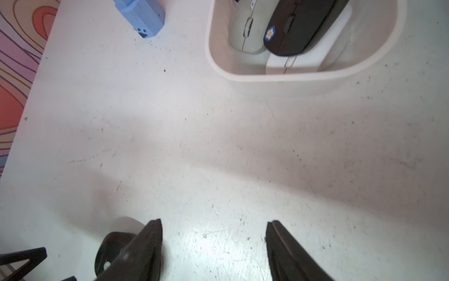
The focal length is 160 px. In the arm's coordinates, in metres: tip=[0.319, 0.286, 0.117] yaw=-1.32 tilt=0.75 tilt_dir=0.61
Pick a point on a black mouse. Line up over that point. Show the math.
Black mouse: at (298, 26)
Where the gripper would land: (245, 204)
Offset right in the image ≈ 0.068 m
Offset up in the image ≈ 0.168 m
Image right, in the arm's axes = (cos(yaw), sin(yaw)) = (cos(-1.32), sin(-1.32)) = (0.248, -0.969)
Image up, in the arm's axes = (-sin(yaw), cos(yaw)) = (0.969, 0.248)
Move = offset right · image right + offset up · image up = 0.068 · (0.248, -0.969) + 0.168 · (0.969, 0.248) = (0.180, -0.024) m
New position = tip + move = (0.319, 0.286) + (0.180, -0.024) = (0.499, 0.262) m
Length of the move = √(0.180² + (-0.024)²) = 0.182 m
Lined up to begin with (within 0.02 m)? 0.182 ≥ 0.02, so no
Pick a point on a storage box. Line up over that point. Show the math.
Storage box: at (279, 78)
Where the gripper would land: (245, 204)
Offset right in the image ≈ 0.045 m
Offset up in the image ≈ 0.113 m
Image right, in the arm's axes = (cos(yaw), sin(yaw)) = (cos(-1.32), sin(-1.32)) = (0.248, -0.969)
Image up, in the arm's axes = (-sin(yaw), cos(yaw)) = (0.969, 0.248)
Move = offset right · image right + offset up · image up = 0.045 · (0.248, -0.969) + 0.113 · (0.969, 0.248) = (0.121, -0.016) m
New position = tip + move = (0.319, 0.286) + (0.121, -0.016) = (0.440, 0.270) m
Length of the move = √(0.121² + (-0.016)²) = 0.122 m
Lined up to begin with (within 0.02 m)? 0.122 ≥ 0.02, so no
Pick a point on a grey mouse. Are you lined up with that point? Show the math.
Grey mouse: at (248, 29)
Where the gripper would land: (245, 204)
Offset right in the image ≈ 0.015 m
Offset up in the image ≈ 0.205 m
Image right, in the arm's axes = (cos(yaw), sin(yaw)) = (cos(-1.32), sin(-1.32)) = (0.248, -0.969)
Image up, in the arm's axes = (-sin(yaw), cos(yaw)) = (0.969, 0.248)
Move = offset right · image right + offset up · image up = 0.015 · (0.248, -0.969) + 0.205 · (0.969, 0.248) = (0.202, 0.036) m
New position = tip + move = (0.319, 0.286) + (0.202, 0.036) = (0.521, 0.322) m
Length of the move = √(0.202² + 0.036²) = 0.205 m
Lined up (within 0.02 m)? 0.205 ≥ 0.02, so no
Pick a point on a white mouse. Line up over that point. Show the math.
White mouse: at (309, 61)
Where the gripper would land: (245, 204)
Offset right in the image ≈ 0.079 m
Offset up in the image ≈ 0.146 m
Image right, in the arm's axes = (cos(yaw), sin(yaw)) = (cos(-1.32), sin(-1.32)) = (0.248, -0.969)
Image up, in the arm's axes = (-sin(yaw), cos(yaw)) = (0.969, 0.248)
Move = offset right · image right + offset up · image up = 0.079 · (0.248, -0.969) + 0.146 · (0.969, 0.248) = (0.161, -0.040) m
New position = tip + move = (0.319, 0.286) + (0.161, -0.040) = (0.480, 0.246) m
Length of the move = √(0.161² + (-0.040)²) = 0.166 m
Lined up to begin with (within 0.02 m)? 0.166 ≥ 0.02, so no
